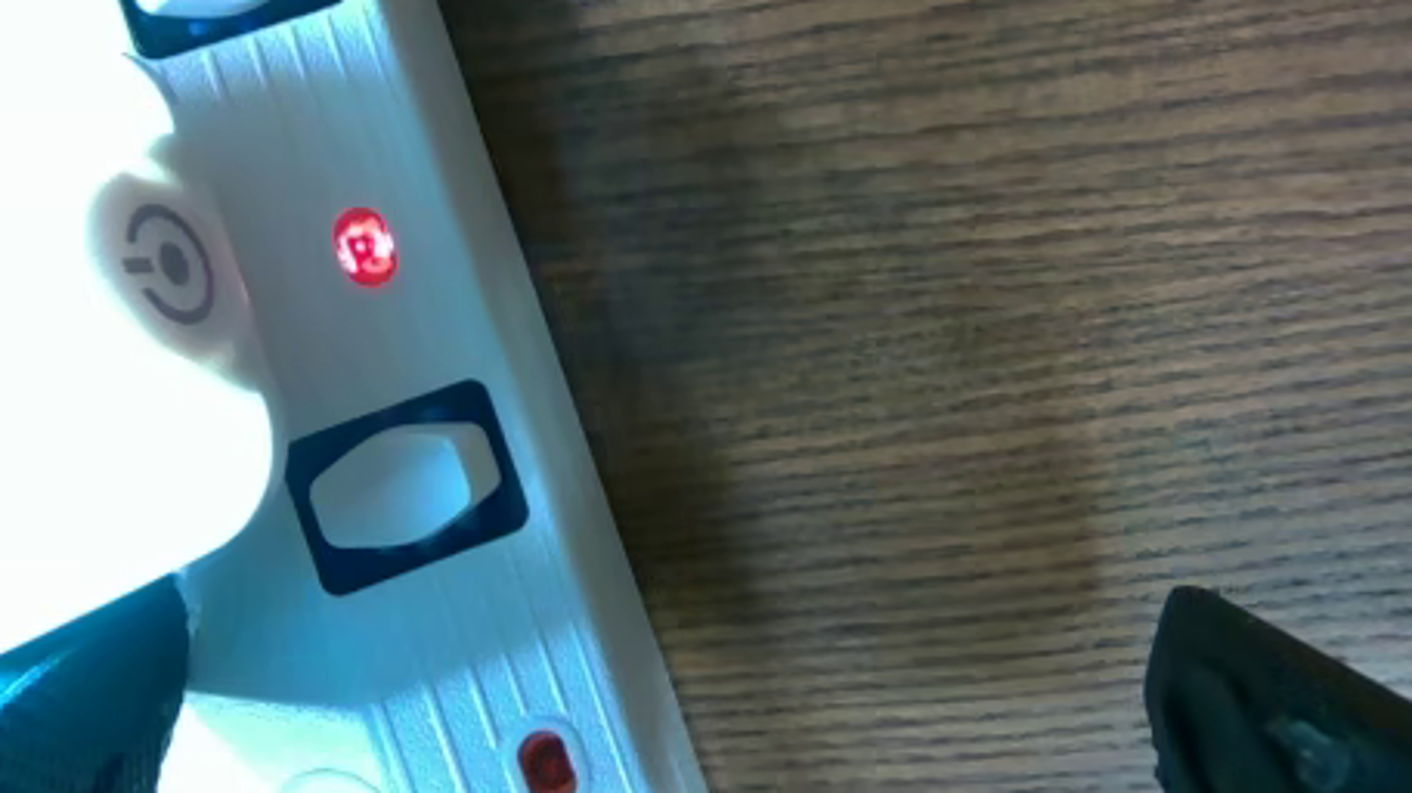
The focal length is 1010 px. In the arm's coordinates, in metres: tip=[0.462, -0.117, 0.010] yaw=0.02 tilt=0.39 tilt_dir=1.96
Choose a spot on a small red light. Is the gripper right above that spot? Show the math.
Small red light: pixel (543, 751)
Where the gripper would land: (693, 561)
Gap right in the picture ≈ -0.012 m
Gap up in the picture ≈ -0.013 m
Picture right, in the arm's axes = (cos(yaw), sin(yaw)) = (cos(0.02), sin(0.02)) = (1.000, 0.020)
Picture up, in the arm's axes = (-sin(yaw), cos(yaw)) = (-0.020, 1.000)
Move = gap right · picture right + gap up · picture up = -0.012 · (1.000, 0.020) + (-0.013) · (-0.020, 1.000) = (-0.012, -0.013) m
New position = tip + move = (0.462, -0.117) + (-0.012, -0.013) = (0.450, -0.130) m
Length of the move = √((-0.012)² + (-0.013)²) = 0.018 m
Lined up (within 0.02 m)? 0.018 < 0.02, so yes
